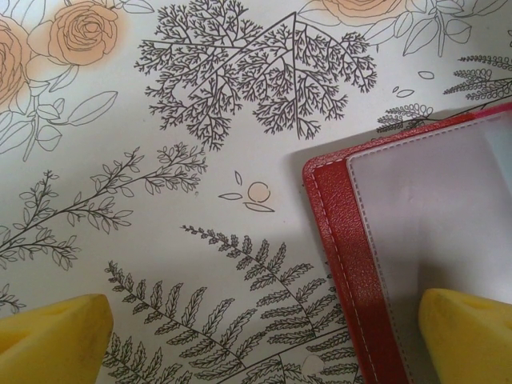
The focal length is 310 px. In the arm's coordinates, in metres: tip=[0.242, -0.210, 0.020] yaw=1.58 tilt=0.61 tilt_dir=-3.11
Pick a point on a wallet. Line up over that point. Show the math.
Wallet: at (411, 206)
Spot straight below the gripper: (265, 301)
Error right in the picture ≈ 0.049 m
Error up in the picture ≈ 0.031 m
Picture right, in the arm's axes = (cos(yaw), sin(yaw)) = (cos(1.58), sin(1.58)) = (-0.009, 1.000)
Picture up, in the arm's axes = (-sin(yaw), cos(yaw)) = (-1.000, -0.009)
Move = error right × picture right + error up × picture up = 0.049 × (-0.009, 1.000) + 0.031 × (-1.000, -0.009) = (-0.031, 0.049) m
Goal = tip + move = (0.242, -0.210) + (-0.031, 0.049) = (0.211, -0.161) m
Length of the move = √((-0.031)² + 0.049²) = 0.058 m
Lined up before the move (within 0.02 m)? 0.058 ≥ 0.02, so no
